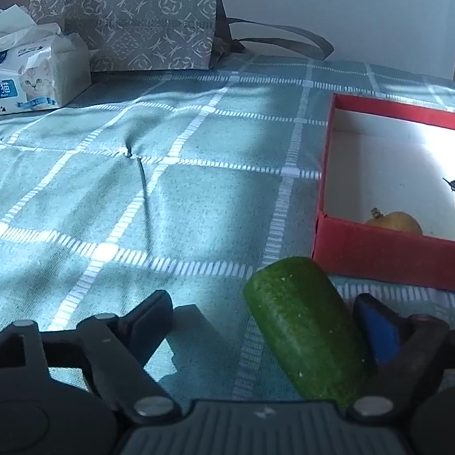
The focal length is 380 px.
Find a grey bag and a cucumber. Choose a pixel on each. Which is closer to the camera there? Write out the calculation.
Grey bag: at (138, 24), depth ~ 43.4 cm
Cucumber: at (307, 325), depth ~ 12.6 cm
Compare the depths: 12.6 < 43.4
Closer: cucumber
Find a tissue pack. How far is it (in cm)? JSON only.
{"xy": [43, 73], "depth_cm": 33.8}
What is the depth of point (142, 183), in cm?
24.7
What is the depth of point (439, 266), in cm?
16.6
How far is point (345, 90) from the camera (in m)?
0.426
